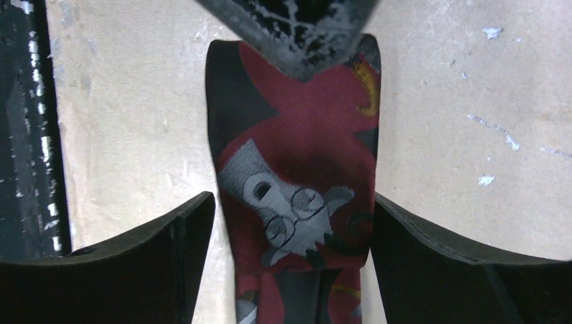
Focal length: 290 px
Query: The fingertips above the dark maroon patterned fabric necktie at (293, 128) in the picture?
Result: no
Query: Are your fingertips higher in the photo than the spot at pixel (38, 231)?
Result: yes
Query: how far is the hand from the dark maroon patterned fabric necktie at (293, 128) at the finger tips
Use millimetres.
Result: 61 millimetres
